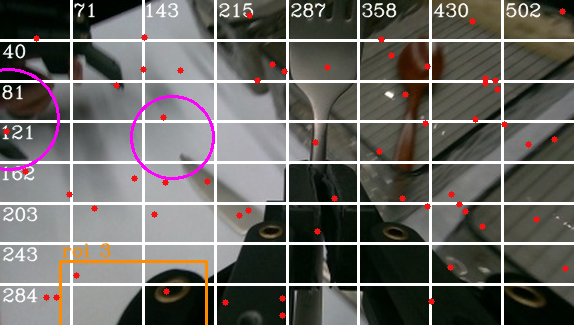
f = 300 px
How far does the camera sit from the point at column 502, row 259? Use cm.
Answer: 12.0
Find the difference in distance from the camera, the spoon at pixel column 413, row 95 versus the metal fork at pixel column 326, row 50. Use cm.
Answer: 17.3
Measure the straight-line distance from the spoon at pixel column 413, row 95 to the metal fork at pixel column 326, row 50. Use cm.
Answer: 20.2
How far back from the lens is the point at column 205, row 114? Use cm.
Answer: 30.1
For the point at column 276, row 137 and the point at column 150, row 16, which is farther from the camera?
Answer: point at column 150, row 16
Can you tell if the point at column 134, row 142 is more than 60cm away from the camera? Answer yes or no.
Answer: No.
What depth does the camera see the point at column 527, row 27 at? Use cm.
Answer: 28.7
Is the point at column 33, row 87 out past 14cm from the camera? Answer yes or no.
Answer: Yes.
